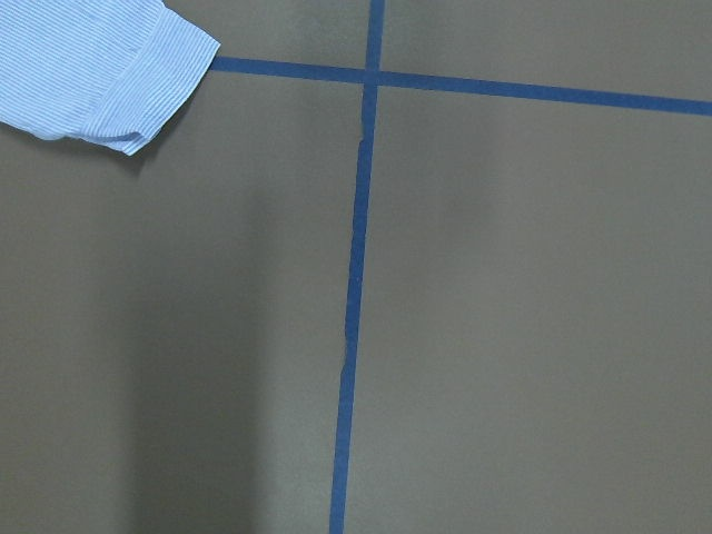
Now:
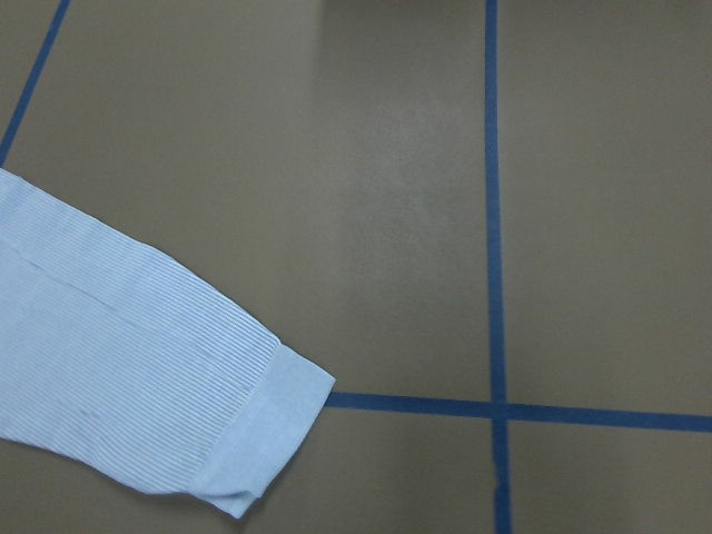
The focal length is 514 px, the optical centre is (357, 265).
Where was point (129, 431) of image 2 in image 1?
[20, 84]
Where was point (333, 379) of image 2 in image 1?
[217, 44]
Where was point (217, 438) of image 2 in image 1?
[107, 92]
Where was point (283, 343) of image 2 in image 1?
[167, 7]
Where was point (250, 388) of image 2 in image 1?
[137, 49]
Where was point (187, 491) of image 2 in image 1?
[80, 132]
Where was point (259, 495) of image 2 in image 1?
[150, 138]
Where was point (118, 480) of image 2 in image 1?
[15, 126]
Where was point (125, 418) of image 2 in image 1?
[14, 73]
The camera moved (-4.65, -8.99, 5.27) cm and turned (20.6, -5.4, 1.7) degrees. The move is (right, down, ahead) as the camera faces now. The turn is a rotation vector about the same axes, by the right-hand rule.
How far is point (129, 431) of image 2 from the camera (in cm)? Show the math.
Same point in image 1: (20, 84)
Lens distortion: small
Without the rotation = (20, 84) rotated by (-20.6, 5.4, -1.7) degrees = (99, 288)
Shift in y = 288 - 431 = -143 px
Pixels from centre = 288 - 265 = 23 px
Depth = (focal length × move down - pixels from centre × move ahead) / shift = (514 × (-8.99) - 23 × 5.27) / (-143) = (-4620.86 - 121.21) / (-143) = -4742.07 / (-143) = 33.2 cm
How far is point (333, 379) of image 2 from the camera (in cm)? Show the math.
Same point in image 1: (217, 44)
Lens distortion: small
Without the rotation = (217, 44) rotated by (-20.6, 5.4, -1.7) degrees = (274, 246)
Shift in y = 246 - 379 = -133 px
Pixels from centre = 246 - 265 = -19 px
Depth = (focal length × move down - pixels from centre × move ahead) / shift = (514 × (-8.99) - (-19) × 5.27) / (-133) = (-4620.86 - (-100.13)) / (-133) = -4520.73 / (-133) = 34.0 cm
